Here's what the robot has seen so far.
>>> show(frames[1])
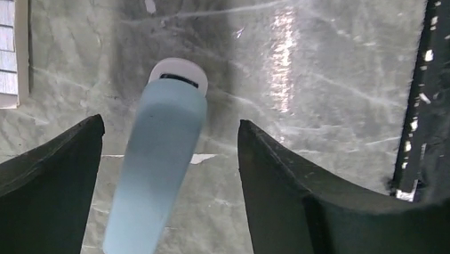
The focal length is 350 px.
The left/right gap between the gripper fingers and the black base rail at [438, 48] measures 13.2 centimeters to the right.
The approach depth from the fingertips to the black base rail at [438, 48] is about 4.4 centimeters.
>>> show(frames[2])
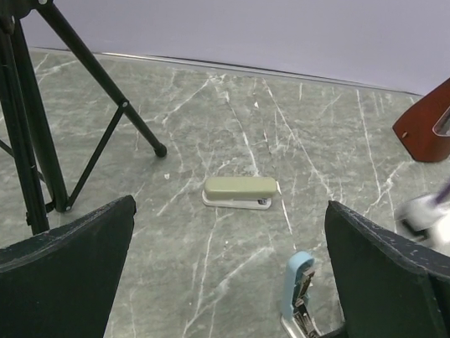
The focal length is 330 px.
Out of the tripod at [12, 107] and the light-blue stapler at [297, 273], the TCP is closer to the tripod.
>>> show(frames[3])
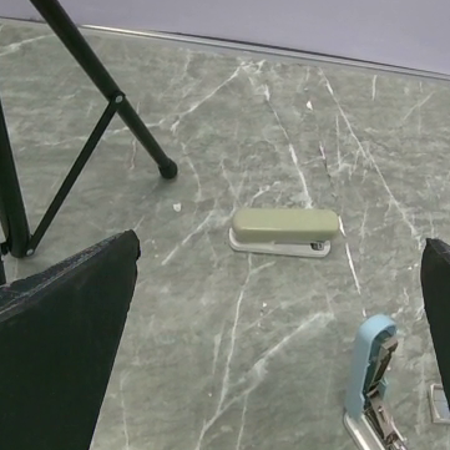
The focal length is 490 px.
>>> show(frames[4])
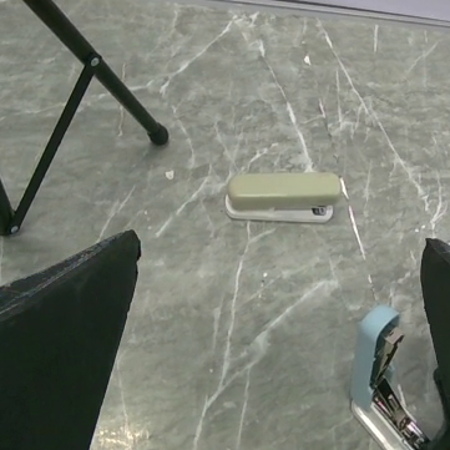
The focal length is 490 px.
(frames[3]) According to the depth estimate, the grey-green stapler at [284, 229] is 46.9 centimeters from the camera.
